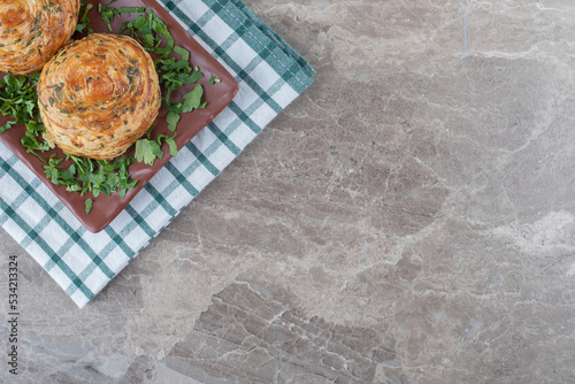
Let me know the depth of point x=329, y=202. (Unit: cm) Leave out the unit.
57.4
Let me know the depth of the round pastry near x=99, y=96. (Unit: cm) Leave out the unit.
44.6
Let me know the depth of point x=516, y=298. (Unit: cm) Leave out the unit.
57.7
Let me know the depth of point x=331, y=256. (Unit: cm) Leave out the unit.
57.8
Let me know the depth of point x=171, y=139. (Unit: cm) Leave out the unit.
49.6
